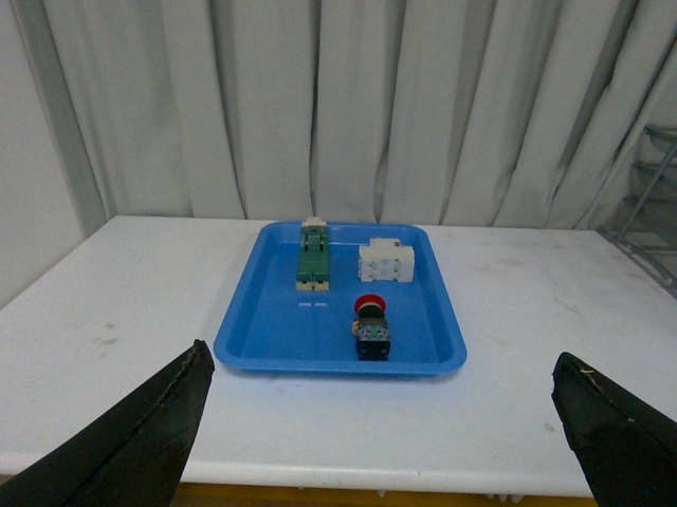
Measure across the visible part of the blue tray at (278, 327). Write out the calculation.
Real size: about 25.9 cm
Opposite edges: (234, 295), (450, 301)
Size in pixels = sqrt((450 - 234)^2 + (301 - 295)^2) = 216 px
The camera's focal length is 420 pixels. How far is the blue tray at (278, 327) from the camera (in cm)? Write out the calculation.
Distance from the camera = focal length * real size / size in pixels = 420 * 25.9 / 216 = 50.4 cm
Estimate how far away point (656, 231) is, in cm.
64.1
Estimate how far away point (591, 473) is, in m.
0.086
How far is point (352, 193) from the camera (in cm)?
71.5
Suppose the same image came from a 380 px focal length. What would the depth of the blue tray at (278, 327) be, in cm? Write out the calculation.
Distance from the camera = focal length * real size / size in pixels = 380 * 25.9 / 216 = 45.6 cm
